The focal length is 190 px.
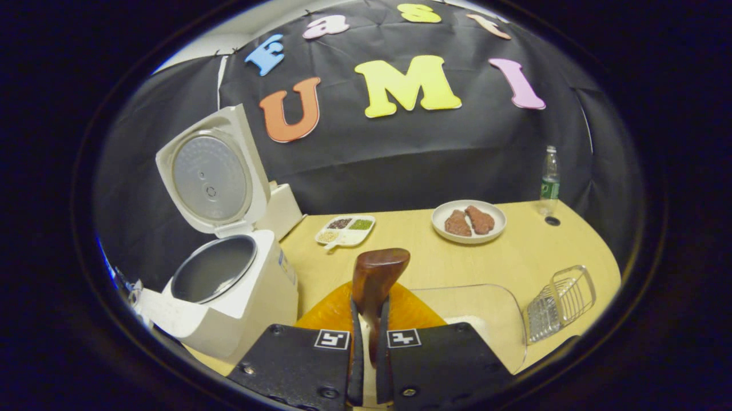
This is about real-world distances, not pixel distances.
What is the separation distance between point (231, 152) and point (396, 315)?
0.317m

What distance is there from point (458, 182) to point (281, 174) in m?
0.718

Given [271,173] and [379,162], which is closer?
[379,162]

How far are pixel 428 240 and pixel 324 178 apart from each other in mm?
481

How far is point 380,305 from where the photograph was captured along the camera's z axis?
0.098 meters

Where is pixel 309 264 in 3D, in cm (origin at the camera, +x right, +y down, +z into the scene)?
(-13.9, 14.7, 40.6)

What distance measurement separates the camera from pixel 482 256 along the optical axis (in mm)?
310

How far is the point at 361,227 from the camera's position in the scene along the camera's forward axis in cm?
51.5

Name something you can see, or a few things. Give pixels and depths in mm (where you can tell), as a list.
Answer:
- wooden spoon (378,268): 86 mm
- cooker (240,291): 146 mm
- water bottle (549,180)
- wire chopstick holder (563,299)
- table (514,257): 270 mm
- clear rice container (480,314)

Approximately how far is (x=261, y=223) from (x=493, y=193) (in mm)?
789

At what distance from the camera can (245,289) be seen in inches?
5.93

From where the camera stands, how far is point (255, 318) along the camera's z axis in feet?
0.430

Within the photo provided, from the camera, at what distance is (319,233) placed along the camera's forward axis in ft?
1.704

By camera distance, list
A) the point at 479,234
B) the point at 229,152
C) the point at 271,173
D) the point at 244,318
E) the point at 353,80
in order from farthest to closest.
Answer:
the point at 271,173
the point at 353,80
the point at 479,234
the point at 229,152
the point at 244,318

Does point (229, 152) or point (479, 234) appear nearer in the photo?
point (229, 152)

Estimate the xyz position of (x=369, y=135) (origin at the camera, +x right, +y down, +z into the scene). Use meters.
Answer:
(0.006, -0.305, 0.614)

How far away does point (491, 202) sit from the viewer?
58.1 cm

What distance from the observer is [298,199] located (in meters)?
0.755
